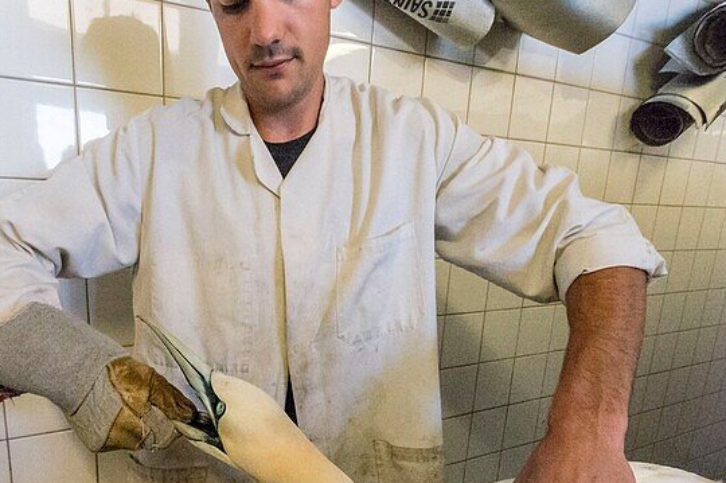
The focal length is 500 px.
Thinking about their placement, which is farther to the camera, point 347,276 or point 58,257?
point 347,276

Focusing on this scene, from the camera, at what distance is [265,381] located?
863mm

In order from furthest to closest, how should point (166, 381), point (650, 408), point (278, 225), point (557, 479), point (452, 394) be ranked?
point (650, 408) > point (452, 394) > point (278, 225) > point (557, 479) > point (166, 381)

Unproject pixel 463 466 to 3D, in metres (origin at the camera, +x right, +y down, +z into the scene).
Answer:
(0.33, 0.80, 1.74)

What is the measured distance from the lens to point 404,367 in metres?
0.95

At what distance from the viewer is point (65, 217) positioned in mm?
770

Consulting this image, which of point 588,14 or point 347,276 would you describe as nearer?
point 347,276

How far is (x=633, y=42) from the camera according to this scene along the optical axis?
1.97 m

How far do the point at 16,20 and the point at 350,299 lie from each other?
31.1 inches

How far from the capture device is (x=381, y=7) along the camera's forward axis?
54.2 inches

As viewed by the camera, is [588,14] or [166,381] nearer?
[166,381]

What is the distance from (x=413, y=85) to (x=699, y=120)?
101 centimetres

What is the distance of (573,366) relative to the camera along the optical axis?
0.84 metres

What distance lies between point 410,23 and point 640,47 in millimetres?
934

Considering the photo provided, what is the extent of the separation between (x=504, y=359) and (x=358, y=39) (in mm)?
1137

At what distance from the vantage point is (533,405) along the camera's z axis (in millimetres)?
1948

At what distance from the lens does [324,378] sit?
887mm

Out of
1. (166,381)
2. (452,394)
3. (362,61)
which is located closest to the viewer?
(166,381)

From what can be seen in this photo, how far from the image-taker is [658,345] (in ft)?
7.86

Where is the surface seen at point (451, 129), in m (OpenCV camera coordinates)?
(0.14, -0.19, 1.06)

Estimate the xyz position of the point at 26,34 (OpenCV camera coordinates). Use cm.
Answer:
(-63, -38, 91)

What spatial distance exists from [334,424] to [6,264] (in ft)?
2.00

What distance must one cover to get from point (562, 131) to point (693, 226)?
3.04 feet
